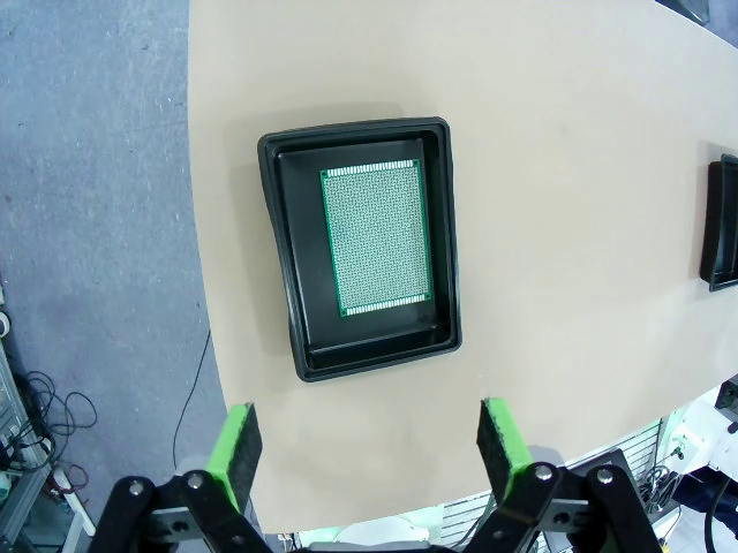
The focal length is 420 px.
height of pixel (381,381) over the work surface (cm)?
About 0.0 cm.
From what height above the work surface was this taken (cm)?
About 31.9 cm.
